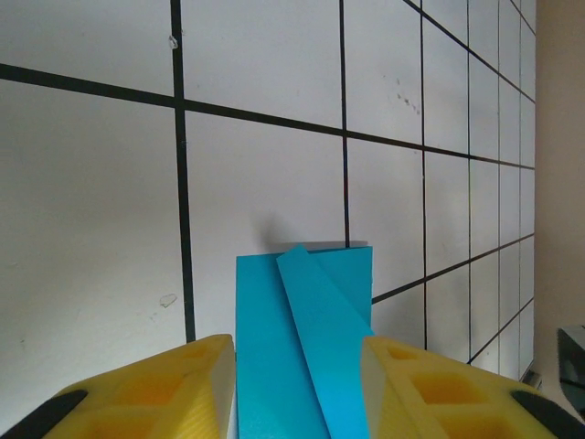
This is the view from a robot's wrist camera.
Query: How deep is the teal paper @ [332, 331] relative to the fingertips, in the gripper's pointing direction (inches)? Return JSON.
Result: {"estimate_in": 2.4}
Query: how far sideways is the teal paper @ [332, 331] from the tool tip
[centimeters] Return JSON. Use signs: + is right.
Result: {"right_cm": 1.8}
